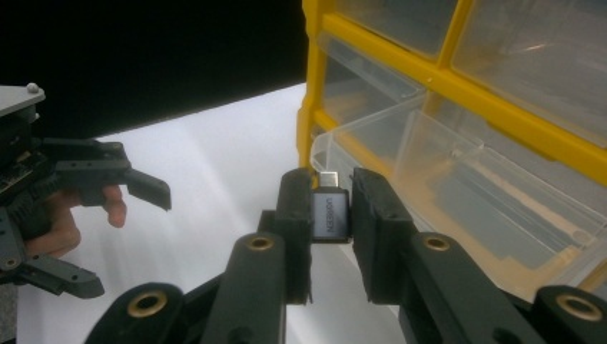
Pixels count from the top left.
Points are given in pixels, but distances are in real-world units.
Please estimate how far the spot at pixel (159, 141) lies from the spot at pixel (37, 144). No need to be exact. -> 9in
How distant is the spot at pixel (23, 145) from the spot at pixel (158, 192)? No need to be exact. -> 4in
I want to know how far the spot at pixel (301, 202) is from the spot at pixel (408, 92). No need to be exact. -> 6in
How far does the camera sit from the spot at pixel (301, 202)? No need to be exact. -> 3in
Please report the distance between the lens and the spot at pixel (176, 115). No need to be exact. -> 20in
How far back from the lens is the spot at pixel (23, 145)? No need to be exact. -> 8in
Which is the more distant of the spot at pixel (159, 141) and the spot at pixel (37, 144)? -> The spot at pixel (159, 141)
